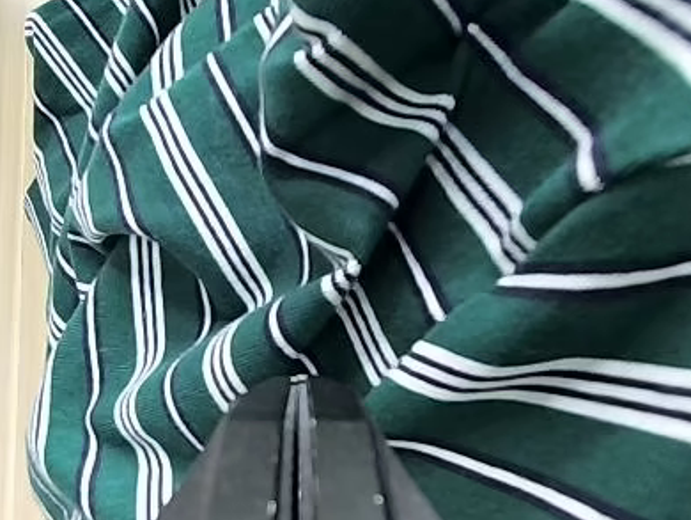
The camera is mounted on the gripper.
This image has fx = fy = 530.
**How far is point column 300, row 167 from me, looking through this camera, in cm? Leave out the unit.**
10

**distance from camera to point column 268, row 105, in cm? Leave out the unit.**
10

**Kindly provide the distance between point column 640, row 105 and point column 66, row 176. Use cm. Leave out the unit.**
20

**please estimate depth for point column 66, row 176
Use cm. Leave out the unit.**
21

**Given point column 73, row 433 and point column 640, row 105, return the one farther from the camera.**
point column 73, row 433

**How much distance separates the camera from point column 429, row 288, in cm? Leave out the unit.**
11

